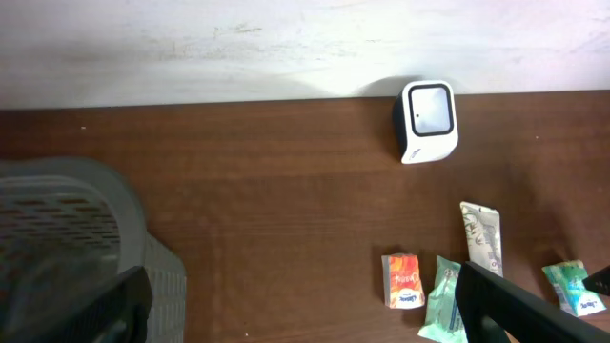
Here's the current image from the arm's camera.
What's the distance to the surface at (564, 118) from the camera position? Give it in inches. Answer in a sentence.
Measured from the camera, the surface at (564, 118) is 24.4 inches away.
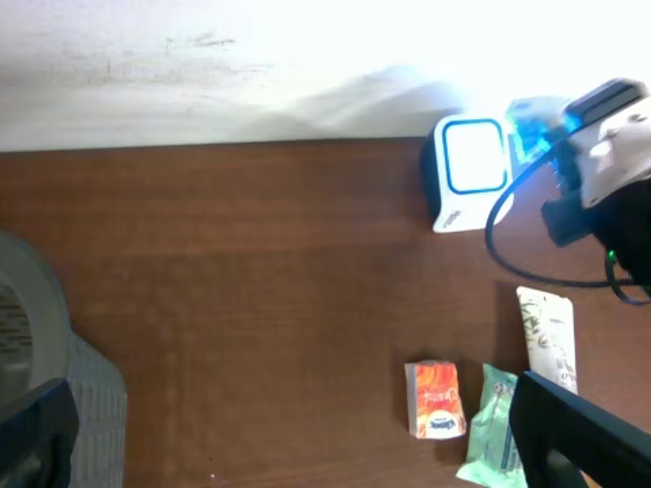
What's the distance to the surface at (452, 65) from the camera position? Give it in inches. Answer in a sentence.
Measured from the camera, the surface at (452, 65) is 19.5 inches away.
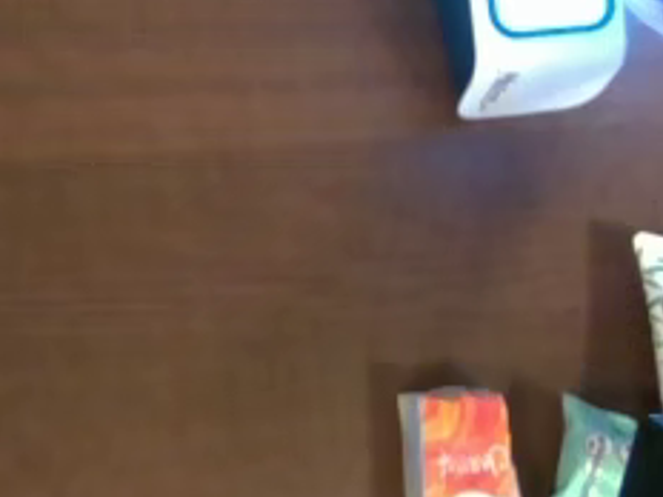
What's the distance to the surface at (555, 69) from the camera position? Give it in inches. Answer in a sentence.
Measured from the camera, the surface at (555, 69) is 21.2 inches away.
